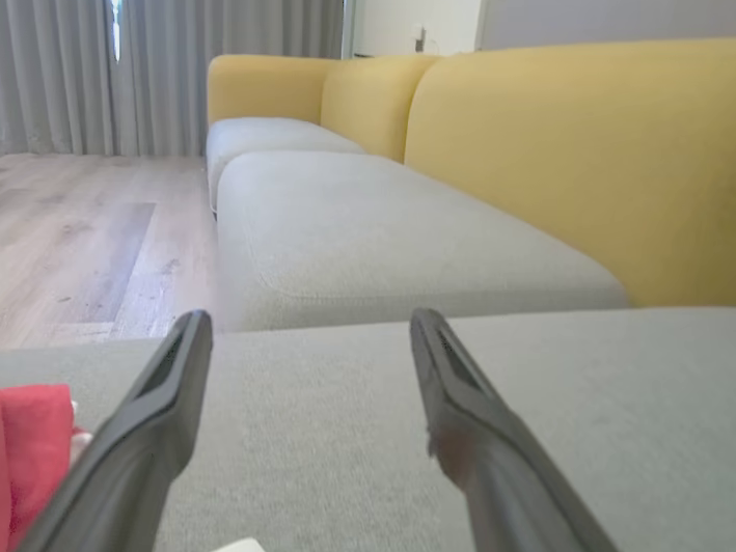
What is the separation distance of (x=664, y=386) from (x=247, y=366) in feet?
1.023

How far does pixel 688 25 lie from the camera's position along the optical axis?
43.30 inches

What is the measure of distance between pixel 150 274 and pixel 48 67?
240.3cm

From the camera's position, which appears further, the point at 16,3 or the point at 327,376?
the point at 16,3

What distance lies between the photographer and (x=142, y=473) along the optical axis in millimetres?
67

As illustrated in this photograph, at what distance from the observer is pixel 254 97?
264.5cm

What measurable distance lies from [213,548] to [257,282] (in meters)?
0.468

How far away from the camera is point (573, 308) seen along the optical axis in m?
0.728

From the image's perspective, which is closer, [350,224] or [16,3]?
[350,224]

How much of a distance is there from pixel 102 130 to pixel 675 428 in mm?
3618

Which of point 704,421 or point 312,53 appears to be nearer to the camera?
point 704,421

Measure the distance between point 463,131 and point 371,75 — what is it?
2.579 ft

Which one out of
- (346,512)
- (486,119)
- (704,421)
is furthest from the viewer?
(486,119)

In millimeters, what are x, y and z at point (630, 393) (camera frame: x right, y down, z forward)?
(187, 85, 384)

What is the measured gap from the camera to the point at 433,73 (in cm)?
155.6

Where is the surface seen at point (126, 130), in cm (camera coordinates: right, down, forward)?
(-160.9, -97.8, 323.4)

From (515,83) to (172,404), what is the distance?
1205 millimetres

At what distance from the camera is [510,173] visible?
1135mm

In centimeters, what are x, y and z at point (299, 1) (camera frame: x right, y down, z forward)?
(-45.0, -180.7, 331.7)

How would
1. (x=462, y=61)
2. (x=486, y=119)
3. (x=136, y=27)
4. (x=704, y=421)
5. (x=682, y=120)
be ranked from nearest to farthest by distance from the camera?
1. (x=704, y=421)
2. (x=682, y=120)
3. (x=486, y=119)
4. (x=462, y=61)
5. (x=136, y=27)

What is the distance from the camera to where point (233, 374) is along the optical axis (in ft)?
1.176

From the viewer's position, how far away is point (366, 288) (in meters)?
0.645

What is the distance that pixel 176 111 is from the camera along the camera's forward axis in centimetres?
330.8
